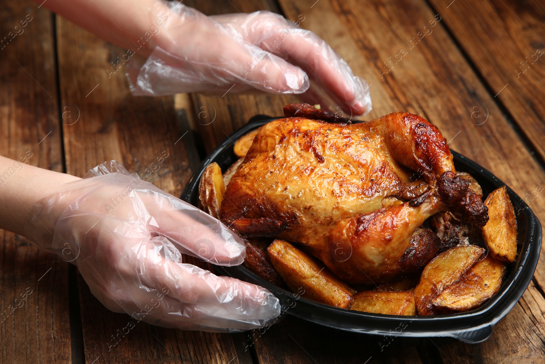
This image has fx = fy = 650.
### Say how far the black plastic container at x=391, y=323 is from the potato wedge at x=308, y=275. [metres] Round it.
0.07

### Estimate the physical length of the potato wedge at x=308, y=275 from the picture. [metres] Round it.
0.07

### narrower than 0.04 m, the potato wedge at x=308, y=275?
yes

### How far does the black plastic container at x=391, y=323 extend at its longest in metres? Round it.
0.24

